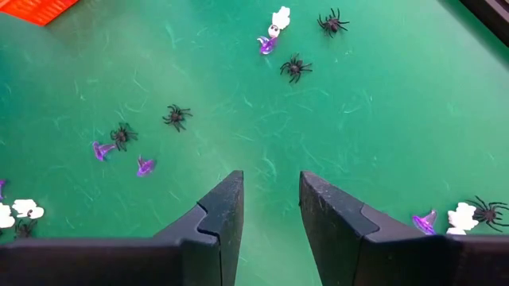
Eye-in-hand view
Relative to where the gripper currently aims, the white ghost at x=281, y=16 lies 2.2 cm right and 8.6 cm up.
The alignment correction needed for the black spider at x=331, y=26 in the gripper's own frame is 7.5 cm right and 7.5 cm up.
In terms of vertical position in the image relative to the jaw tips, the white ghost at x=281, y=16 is further up.
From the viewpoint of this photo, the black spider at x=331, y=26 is 28.3 cm away.
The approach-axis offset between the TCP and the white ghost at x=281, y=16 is 22.3 cm.
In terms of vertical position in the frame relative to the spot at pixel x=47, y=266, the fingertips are further up.
